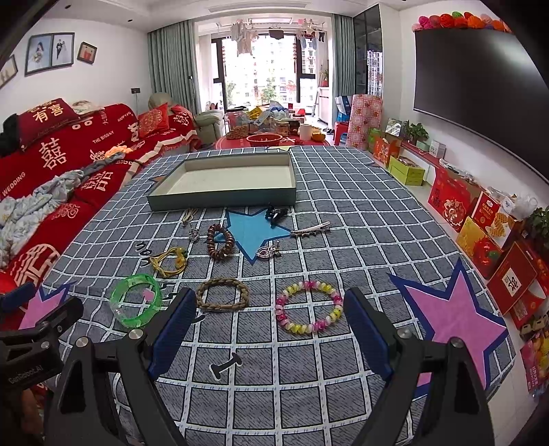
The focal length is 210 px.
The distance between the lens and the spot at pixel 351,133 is 235 cm.
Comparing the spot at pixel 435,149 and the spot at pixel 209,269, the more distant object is the spot at pixel 435,149.
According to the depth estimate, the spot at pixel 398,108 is 203 cm from the camera.
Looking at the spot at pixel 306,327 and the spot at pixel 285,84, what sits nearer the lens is the spot at pixel 306,327.
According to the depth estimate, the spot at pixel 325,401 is 13 cm from the camera.
